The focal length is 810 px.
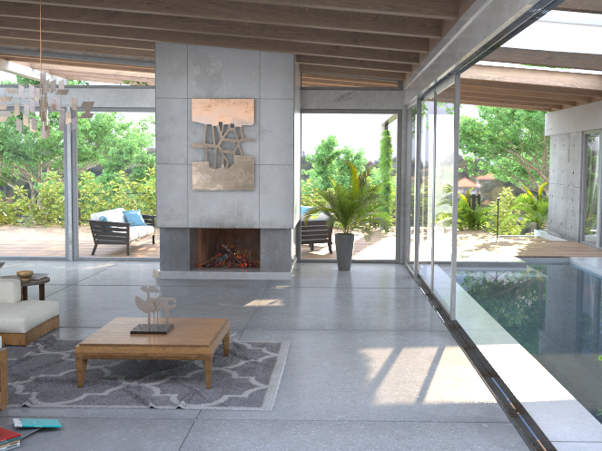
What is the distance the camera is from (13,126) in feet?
46.6

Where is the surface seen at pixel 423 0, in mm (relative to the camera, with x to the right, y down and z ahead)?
(1163, -2136, 7593)

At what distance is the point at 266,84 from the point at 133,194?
3721 millimetres

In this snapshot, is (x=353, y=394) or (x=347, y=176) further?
(x=347, y=176)

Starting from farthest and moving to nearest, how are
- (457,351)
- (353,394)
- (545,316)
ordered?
(545,316) > (457,351) > (353,394)

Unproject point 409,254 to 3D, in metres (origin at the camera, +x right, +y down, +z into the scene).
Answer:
(1.78, 0.48, 13.19)

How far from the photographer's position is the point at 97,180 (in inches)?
559

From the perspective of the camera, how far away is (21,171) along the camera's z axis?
1425cm

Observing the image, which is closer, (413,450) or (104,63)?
(413,450)

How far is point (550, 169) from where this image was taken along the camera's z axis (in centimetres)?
2011

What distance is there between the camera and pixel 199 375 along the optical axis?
21.7 ft

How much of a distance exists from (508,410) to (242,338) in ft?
10.2

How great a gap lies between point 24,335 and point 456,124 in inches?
193

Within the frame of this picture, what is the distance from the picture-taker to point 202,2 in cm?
885

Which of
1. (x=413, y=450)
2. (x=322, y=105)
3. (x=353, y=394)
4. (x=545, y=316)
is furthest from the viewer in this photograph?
(x=322, y=105)

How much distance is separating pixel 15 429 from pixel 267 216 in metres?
7.03

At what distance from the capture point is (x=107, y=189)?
560 inches

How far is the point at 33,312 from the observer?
7901 millimetres

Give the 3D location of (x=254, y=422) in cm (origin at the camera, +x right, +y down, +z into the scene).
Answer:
(-31, 133, 544)

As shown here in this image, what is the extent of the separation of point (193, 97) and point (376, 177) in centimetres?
373

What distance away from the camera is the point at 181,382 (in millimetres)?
6379

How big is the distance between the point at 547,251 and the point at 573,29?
629cm

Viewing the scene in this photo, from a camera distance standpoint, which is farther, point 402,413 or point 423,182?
point 423,182
